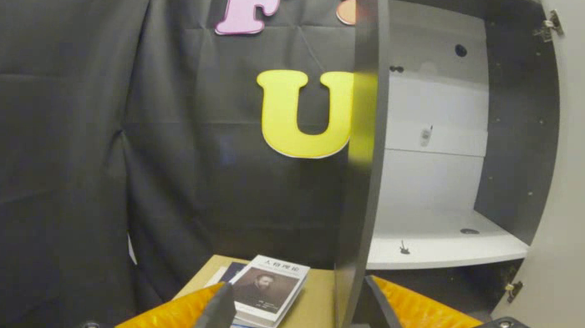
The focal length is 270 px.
what is distance between point 190,4 and point 246,62
I need it in mm. Tell me briefly.
Point 190,4 and point 246,62 sit about 410 mm from each other.
what is distance between point 83,151 and point 104,21
I need it in mm. Tell me briefly.
Point 83,151 and point 104,21 sit about 527 mm from each other.
what is distance between point 75,203 and point 210,148
I need it in mm. Tell me briefly.
Point 75,203 and point 210,148 sit about 504 mm from each other.
How far does point 104,21 lie from the point of view of this shot (mm)? Tell me briefly.
From the lens, point 104,21 is about 631 mm away.
What distance is point 83,151 from the camera at (mm)? Tell me briefly.
The z-distance from the camera to point 83,151 is 651 mm.
How far does the camera sit from point 246,62 (mm)? Tell me briefly.
The distance from the camera to point 246,62 is 837 mm.
